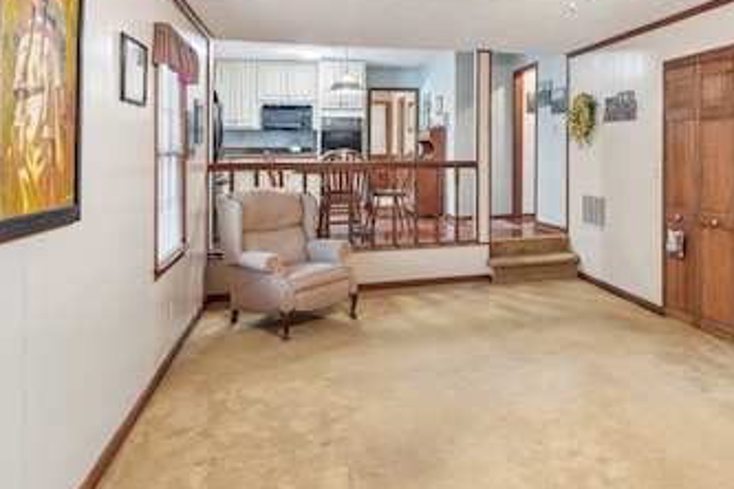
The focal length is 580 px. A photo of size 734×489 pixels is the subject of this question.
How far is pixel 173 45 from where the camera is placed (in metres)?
3.66

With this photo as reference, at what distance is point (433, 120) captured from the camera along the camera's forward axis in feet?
29.1

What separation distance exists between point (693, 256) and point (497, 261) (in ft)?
7.12

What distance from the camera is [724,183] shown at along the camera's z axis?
3.73m

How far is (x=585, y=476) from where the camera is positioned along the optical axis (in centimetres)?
247

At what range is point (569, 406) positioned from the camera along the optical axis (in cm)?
312

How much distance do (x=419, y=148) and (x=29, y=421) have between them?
24.2ft

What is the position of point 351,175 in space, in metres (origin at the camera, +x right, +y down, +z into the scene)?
(-0.10, -0.71, 5.86)

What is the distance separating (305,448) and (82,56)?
75.2 inches

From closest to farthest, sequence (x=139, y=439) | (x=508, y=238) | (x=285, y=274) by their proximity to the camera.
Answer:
(x=139, y=439) → (x=285, y=274) → (x=508, y=238)

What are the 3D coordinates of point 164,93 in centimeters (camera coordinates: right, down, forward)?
(-126, -101, 401)

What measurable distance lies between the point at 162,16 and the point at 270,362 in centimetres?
229

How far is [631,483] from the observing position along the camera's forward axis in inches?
93.6

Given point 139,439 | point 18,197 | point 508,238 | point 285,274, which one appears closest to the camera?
point 18,197

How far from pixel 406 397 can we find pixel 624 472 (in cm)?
129

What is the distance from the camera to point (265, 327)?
16.1 feet

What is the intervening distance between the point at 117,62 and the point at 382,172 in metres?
4.03

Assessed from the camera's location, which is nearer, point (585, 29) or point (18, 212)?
point (18, 212)

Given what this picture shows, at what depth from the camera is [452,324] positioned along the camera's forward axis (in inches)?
185

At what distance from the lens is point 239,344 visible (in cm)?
453

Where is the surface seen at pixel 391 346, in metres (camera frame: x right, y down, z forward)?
(0.22, 0.69, 4.28)

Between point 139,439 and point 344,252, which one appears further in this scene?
point 344,252

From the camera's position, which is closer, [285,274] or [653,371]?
[653,371]
